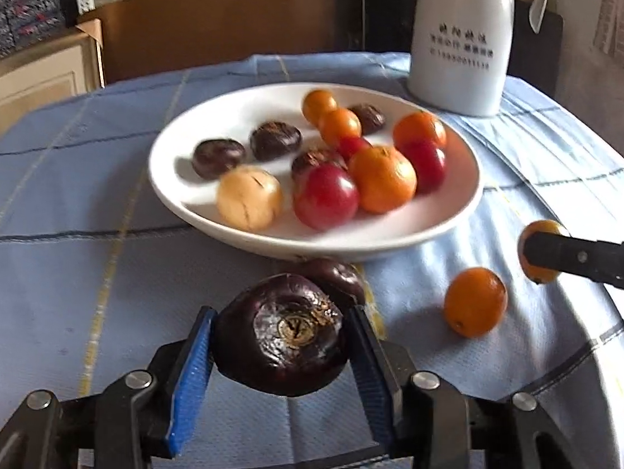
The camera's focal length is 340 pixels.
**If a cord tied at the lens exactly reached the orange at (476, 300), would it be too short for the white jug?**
yes

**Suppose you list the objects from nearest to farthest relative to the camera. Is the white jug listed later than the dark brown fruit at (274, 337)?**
yes

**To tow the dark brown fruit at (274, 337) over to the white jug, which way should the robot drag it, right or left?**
right

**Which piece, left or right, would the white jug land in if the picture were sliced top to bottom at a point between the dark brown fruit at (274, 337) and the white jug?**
right

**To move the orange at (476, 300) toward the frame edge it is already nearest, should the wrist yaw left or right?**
left

